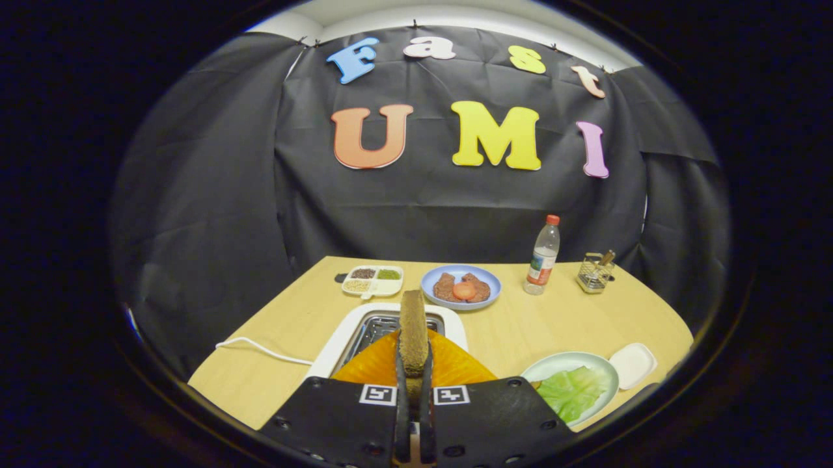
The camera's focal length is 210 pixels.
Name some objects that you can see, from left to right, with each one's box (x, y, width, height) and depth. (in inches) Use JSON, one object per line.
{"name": "colorful foam letter", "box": [331, 104, 82, 65], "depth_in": 28.3}
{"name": "white divided tray", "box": [342, 265, 61, 34], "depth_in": 20.7}
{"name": "blue plate", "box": [421, 265, 81, 46], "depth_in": 22.6}
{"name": "brown meat patty", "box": [433, 273, 30, 29], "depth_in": 20.2}
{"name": "colorful foam letter", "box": [452, 101, 89, 69], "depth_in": 26.2}
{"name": "tomato slice", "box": [452, 281, 24, 19], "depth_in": 19.3}
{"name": "brown meat patty", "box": [462, 273, 29, 30], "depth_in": 19.7}
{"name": "plastic bottle", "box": [523, 214, 37, 81], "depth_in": 17.9}
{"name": "metal wire basket", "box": [577, 253, 38, 41], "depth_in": 17.7}

